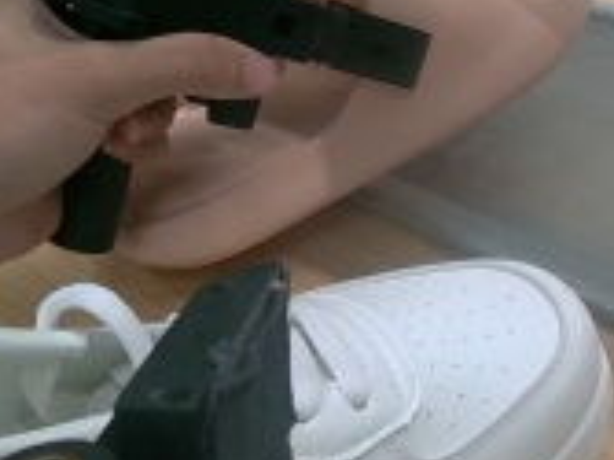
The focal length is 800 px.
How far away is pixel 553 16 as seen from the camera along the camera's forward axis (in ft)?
1.136

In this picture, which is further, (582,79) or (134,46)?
(582,79)

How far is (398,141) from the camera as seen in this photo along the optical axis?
33.3 centimetres

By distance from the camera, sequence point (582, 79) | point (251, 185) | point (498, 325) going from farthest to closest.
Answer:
point (582, 79) → point (251, 185) → point (498, 325)

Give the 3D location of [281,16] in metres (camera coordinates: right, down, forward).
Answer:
(-0.007, -0.069, 0.269)

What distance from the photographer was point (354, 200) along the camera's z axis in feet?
1.250

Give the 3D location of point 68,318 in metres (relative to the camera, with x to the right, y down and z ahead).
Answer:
(-0.057, 0.022, 0.204)

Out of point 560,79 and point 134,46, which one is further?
point 560,79

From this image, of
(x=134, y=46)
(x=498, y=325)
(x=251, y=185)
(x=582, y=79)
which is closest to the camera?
(x=498, y=325)

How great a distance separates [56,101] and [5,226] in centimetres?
4.9

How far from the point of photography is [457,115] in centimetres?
33.6

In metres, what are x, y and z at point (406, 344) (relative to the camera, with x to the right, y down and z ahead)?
(0.028, 0.031, 0.217)

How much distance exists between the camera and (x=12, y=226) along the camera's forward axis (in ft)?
0.906

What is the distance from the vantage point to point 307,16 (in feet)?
0.876

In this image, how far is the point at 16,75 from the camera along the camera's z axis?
0.821 feet

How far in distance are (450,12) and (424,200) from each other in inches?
3.44

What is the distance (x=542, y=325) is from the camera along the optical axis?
228mm

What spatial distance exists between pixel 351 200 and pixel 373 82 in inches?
2.97

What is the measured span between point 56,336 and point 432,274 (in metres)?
0.115

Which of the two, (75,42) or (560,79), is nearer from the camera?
(75,42)

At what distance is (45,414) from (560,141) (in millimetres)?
286

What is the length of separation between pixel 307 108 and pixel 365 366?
15.7 centimetres

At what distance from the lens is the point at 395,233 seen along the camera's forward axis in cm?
36.0
